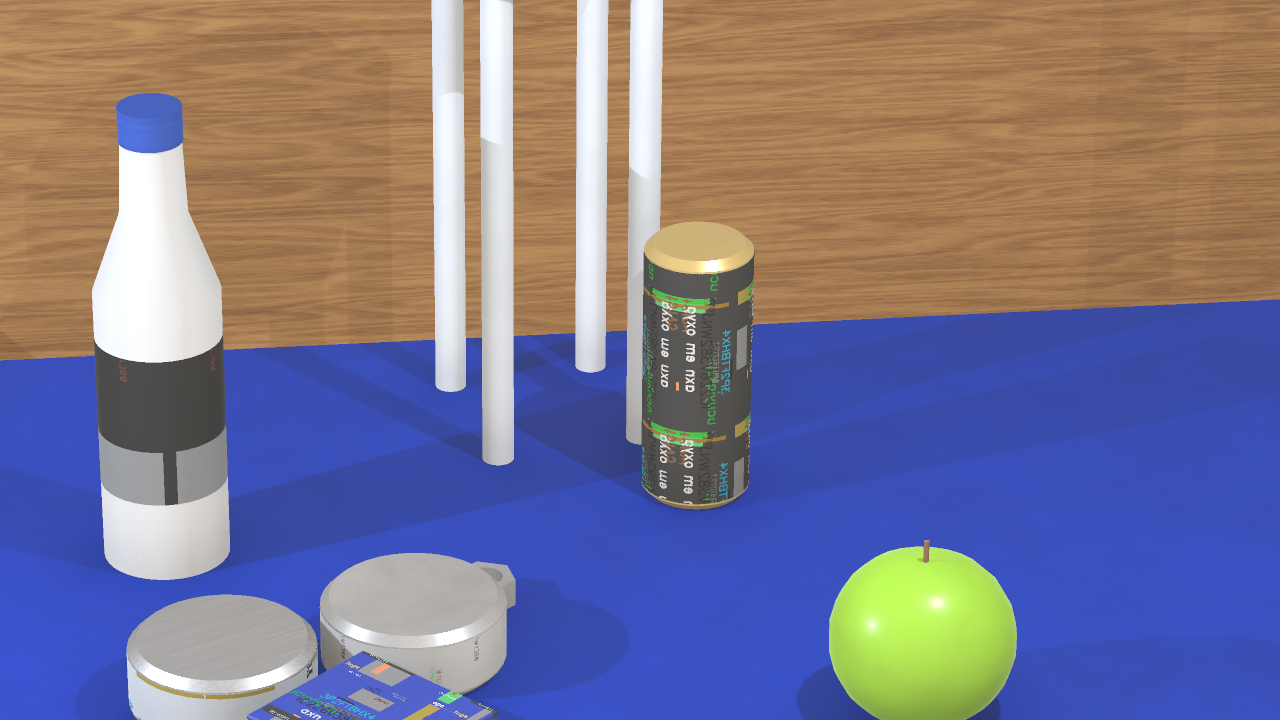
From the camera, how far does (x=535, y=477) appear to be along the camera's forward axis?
2.243 m

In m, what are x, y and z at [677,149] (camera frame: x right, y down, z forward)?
(0.021, -0.118, 2.535)

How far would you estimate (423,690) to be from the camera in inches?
78.73

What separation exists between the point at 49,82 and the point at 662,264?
466 mm

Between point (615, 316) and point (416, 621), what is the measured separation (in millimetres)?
559

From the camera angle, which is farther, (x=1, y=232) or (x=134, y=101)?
(x=1, y=232)

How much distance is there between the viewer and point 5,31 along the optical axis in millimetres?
2453

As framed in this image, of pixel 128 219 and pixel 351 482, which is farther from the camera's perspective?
pixel 351 482

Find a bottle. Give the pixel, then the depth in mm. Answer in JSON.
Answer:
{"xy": [159, 363], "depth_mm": 2096}

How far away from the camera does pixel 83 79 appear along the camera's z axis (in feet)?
8.107

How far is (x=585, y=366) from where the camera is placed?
234.6 centimetres

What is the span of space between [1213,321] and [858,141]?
9.86 inches

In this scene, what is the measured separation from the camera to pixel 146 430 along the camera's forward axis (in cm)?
211.2

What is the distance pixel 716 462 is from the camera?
220.1 cm

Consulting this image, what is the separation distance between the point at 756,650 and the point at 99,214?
0.585m

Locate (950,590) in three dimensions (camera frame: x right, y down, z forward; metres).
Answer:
(0.137, 0.101, 1.996)

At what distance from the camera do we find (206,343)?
82.87 inches

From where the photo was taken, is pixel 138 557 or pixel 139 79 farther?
pixel 139 79
